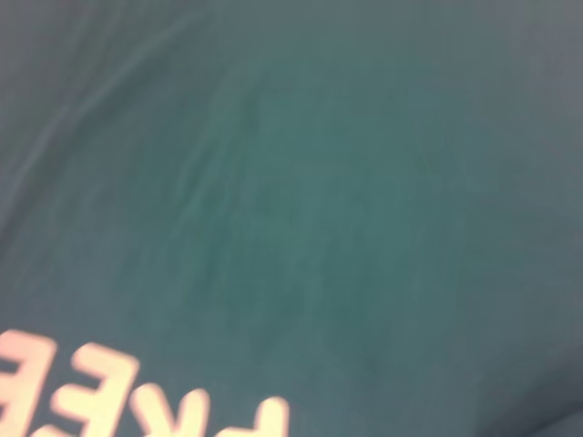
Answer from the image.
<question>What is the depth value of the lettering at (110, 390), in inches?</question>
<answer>I'd estimate 10.0 inches.</answer>
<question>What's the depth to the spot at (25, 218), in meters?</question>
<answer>0.297 meters from the camera.</answer>
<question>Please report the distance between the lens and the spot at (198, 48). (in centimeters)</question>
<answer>Roughly 34.5 centimeters from the viewpoint.</answer>
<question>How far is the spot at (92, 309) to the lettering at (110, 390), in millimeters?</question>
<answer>About 41 millimeters apart.</answer>
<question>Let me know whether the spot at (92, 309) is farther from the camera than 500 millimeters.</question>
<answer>No.</answer>
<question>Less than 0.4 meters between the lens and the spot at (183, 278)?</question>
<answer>Yes.</answer>
